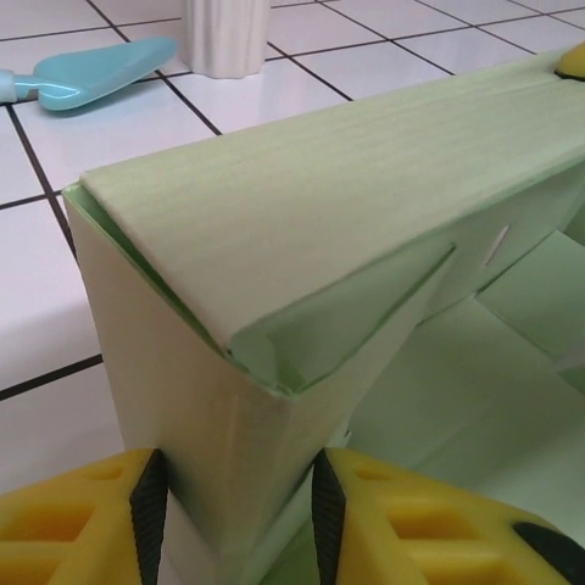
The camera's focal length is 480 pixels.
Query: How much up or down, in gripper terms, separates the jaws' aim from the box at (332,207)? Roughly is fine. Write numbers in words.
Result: Up by fifty-five millimetres.
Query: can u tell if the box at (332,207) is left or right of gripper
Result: Right.
